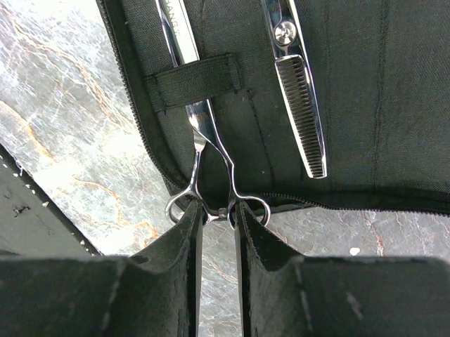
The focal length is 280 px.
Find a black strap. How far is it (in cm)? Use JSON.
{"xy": [197, 81], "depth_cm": 11.5}
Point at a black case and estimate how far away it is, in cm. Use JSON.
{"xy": [378, 54], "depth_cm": 12.0}
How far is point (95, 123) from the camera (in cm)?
13.3
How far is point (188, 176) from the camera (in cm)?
14.1
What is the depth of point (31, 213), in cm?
15.7
